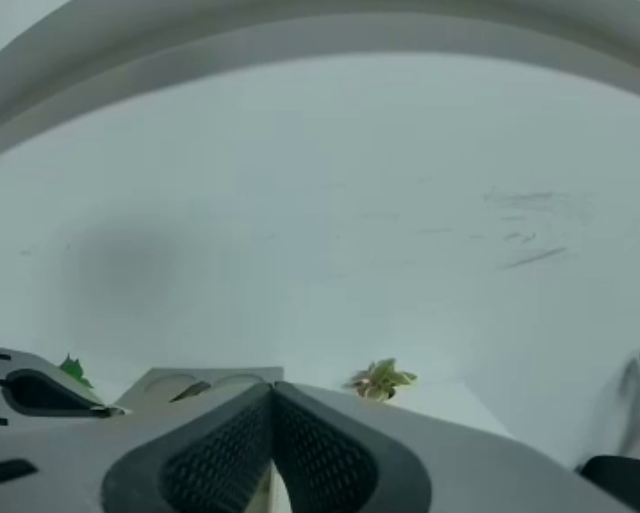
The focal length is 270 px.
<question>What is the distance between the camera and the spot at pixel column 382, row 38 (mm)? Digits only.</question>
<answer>400</answer>
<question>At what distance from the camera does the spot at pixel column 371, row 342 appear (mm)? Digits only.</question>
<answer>430</answer>
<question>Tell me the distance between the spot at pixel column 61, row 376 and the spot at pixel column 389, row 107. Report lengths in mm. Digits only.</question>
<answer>549</answer>
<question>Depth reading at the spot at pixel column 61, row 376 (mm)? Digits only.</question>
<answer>158</answer>
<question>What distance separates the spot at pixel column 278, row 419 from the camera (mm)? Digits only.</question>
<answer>96</answer>
